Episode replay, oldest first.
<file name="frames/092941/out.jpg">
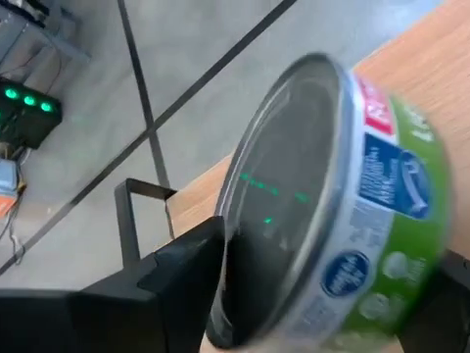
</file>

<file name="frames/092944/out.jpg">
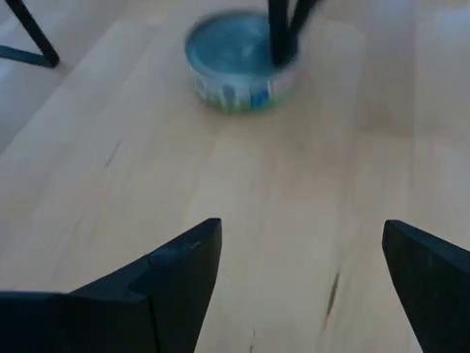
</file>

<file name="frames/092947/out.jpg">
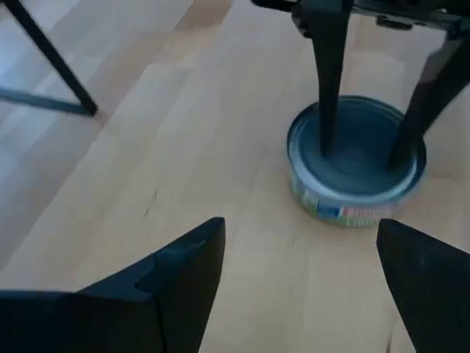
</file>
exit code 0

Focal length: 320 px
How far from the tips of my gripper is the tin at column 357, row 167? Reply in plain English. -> Distance from the claw tips to the tin at column 357, row 167 is estimated at 10.6 centimetres.
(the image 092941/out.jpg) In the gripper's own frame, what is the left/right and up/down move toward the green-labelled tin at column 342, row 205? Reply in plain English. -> In the wrist camera view, aligning the jaws with the green-labelled tin at column 342, row 205 takes a move of 0.6 centimetres right and 2.8 centimetres up.
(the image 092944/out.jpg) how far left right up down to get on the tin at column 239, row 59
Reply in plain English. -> The gripper is lined up with the tin at column 239, row 59 once it moves 3.1 centimetres left and 5.9 centimetres up.
